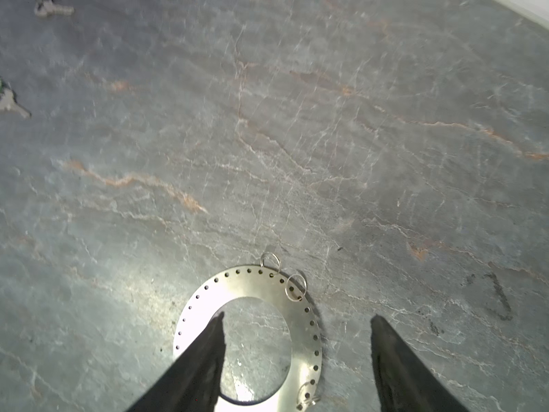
camera to the point at (x=73, y=286) longer than camera to the point at (x=327, y=348)?
a. Yes
b. No
Answer: a
Tell me the distance from the viewpoint to the point at (x=498, y=98).
a. 12.0 cm
b. 6.2 cm
c. 23.1 cm
Answer: c
the depth at the point at (x=129, y=158)?
a. 27.5 cm
b. 109.0 cm
c. 217.0 cm
d. 54.7 cm
Answer: a
How much distance lies between the point at (x=327, y=348) and the point at (x=129, y=158), point to point?
a. 14.3 cm
b. 3.7 cm
c. 7.3 cm
d. 28.0 cm
Answer: d
From this vantage point, how far off is the point at (x=309, y=229)?
a. 23.6 cm
b. 66.6 cm
c. 47.1 cm
d. 33.3 cm
Answer: a
What's the depth of the point at (x=231, y=118) in this frame?
a. 26.8 cm
b. 44.8 cm
Answer: a
